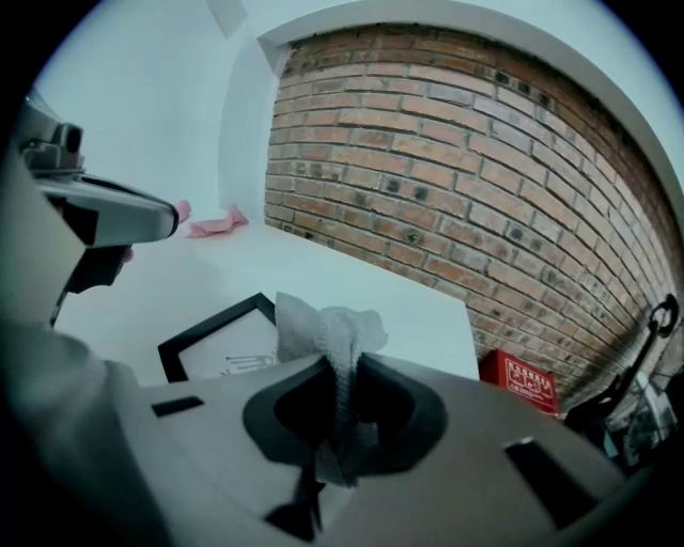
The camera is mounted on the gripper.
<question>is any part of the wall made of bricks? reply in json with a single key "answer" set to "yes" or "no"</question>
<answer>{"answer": "yes"}</answer>
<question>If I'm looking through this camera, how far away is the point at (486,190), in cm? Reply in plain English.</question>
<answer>The depth at the point at (486,190) is 30.8 cm.</answer>
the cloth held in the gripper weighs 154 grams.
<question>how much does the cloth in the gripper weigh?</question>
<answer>it weighs 154 grams.</answer>
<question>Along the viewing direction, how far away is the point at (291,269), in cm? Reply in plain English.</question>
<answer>The z-distance from the camera to the point at (291,269) is 23.2 cm.</answer>
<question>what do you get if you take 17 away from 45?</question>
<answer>45 minus 17 is 28.</answer>
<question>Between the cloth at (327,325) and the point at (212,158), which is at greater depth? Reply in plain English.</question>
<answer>Of the cloth at (327,325) and the point at (212,158), the more remote from the camera is the point at (212,158).</answer>
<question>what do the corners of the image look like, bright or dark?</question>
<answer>dark, nearly black</answer>
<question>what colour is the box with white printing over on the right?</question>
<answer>red</answer>
